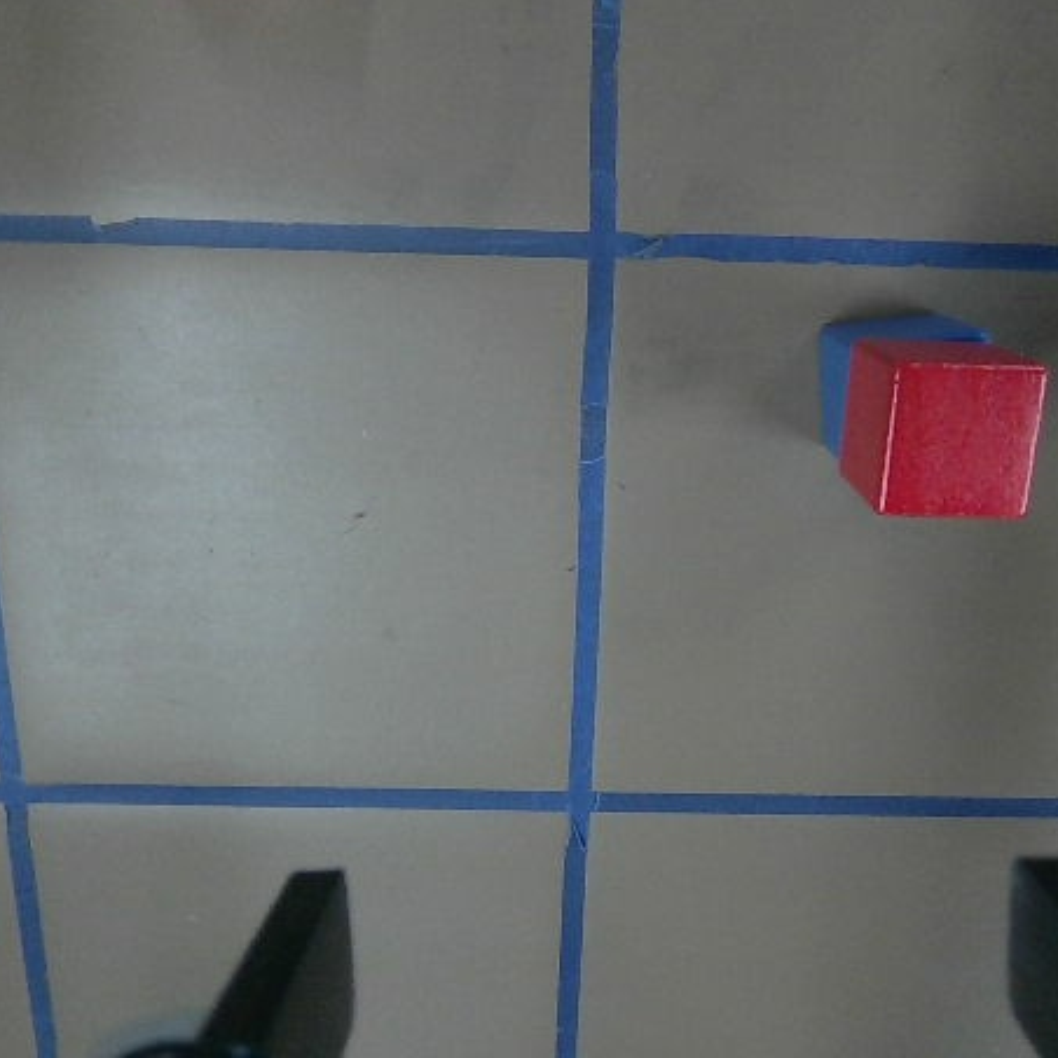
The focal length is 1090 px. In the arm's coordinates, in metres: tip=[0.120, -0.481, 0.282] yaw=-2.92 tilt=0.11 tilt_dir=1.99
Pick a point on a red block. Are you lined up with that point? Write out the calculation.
Red block: pixel (944, 413)
Where the gripper would land: (606, 485)
Error right in the image ≈ 0.103 m
Error up in the image ≈ 0.040 m
Image right, in the arm's axes = (cos(yaw), sin(yaw)) = (cos(-2.92), sin(-2.92)) = (-0.976, -0.220)
Image up, in the arm's axes = (-sin(yaw), cos(yaw)) = (0.220, -0.976)
Move = error right × image right + error up × image up = 0.103 × (-0.976, -0.220) + 0.040 × (0.220, -0.976) = (-0.092, -0.062) m
Goal = tip + move = (0.120, -0.481) + (-0.092, -0.062) = (0.028, -0.543) m
Length of the move = √((-0.092)² + (-0.062)²) = 0.111 m
Lined up (within 0.02 m)? 0.111 ≥ 0.02, so no
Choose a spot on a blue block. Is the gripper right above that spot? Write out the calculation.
Blue block: pixel (923, 326)
Where the gripper would land: (606, 485)
Error right in the image ≈ 0.116 m
Error up in the image ≈ 0.063 m
Image right, in the arm's axes = (cos(yaw), sin(yaw)) = (cos(-2.92), sin(-2.92)) = (-0.976, -0.220)
Image up, in the arm's axes = (-sin(yaw), cos(yaw)) = (0.220, -0.976)
Move = error right × image right + error up × image up = 0.116 × (-0.976, -0.220) + 0.063 × (0.220, -0.976) = (-0.099, -0.087) m
Goal = tip + move = (0.120, -0.481) + (-0.099, -0.087) = (0.021, -0.568) m
Length of the move = √((-0.099)² + (-0.087)²) = 0.132 m
Lined up (within 0.02 m)? 0.132 ≥ 0.02, so no
